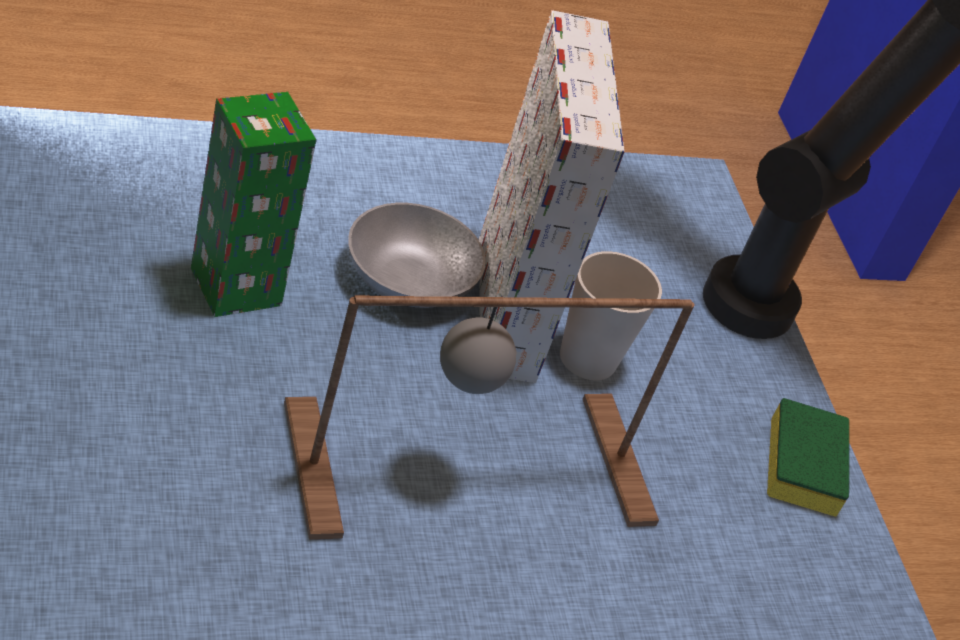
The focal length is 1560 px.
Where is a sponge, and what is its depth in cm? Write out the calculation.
Pixel: (809, 457)
Edges: (769, 454), (848, 459)
Size in pixels = sqrt((848 - 769)^2 + (459 - 454)^2) = 79 px
Physical size ≈ 7.9 cm
Depth = focal length * physical size / size in pixels = 1560 * 7.9 / 79 = 156.0 cm
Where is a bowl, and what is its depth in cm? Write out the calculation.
Pixel: (415, 252)
Edges: (349, 248), (483, 251)
Size in pixels = sqrt((483 - 349)^2 + (251 - 248)^2) = 134 px
Physical size ≈ 14.0 cm
Depth = focal length * physical size / size in pixels = 1560 * 14.0 / 134 = 163.0 cm
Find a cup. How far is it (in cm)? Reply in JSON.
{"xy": [606, 328], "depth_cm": 153.0}
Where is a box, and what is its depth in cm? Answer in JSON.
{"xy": [552, 183], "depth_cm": 139.1}
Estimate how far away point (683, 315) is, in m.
1.38
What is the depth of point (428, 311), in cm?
160.9
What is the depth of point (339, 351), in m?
1.31
